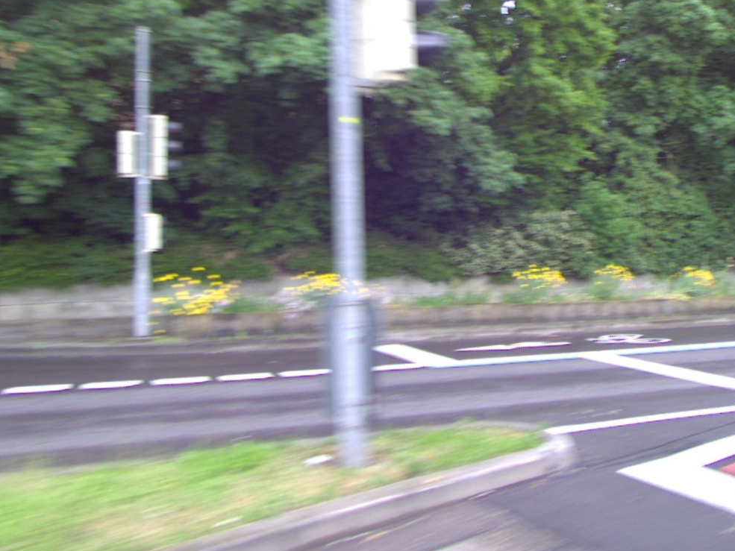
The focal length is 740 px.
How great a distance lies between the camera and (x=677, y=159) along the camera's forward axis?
21390 mm

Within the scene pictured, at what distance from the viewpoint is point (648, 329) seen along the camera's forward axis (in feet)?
41.9

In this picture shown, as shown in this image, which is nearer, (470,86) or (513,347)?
(513,347)

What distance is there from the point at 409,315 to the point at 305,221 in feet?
13.1

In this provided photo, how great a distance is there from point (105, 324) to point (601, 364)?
25.7 feet

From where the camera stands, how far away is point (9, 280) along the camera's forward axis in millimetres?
12679

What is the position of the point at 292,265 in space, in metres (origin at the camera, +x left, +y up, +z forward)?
(1.49, 0.21, 14.98)

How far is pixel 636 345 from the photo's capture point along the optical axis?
10724mm

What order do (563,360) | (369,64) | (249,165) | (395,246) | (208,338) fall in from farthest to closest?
1. (395,246)
2. (249,165)
3. (208,338)
4. (563,360)
5. (369,64)

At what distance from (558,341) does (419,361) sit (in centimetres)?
300

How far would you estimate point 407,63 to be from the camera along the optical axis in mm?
4279

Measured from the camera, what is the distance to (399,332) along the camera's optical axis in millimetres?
11316

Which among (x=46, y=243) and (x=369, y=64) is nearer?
(x=369, y=64)

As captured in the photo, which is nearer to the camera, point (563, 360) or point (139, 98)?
point (563, 360)

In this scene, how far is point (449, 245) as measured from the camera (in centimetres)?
1712

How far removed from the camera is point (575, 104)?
16860 millimetres

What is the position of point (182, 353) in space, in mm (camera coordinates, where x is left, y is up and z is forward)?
(2455, -992, 10031)

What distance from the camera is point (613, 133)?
61.3ft

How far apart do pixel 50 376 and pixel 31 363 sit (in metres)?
1.13

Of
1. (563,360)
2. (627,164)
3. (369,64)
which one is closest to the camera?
(369,64)

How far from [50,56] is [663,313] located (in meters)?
11.3

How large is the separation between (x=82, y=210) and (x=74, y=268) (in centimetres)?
100

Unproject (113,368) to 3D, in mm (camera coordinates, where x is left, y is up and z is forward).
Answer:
(2934, -1034, 8754)
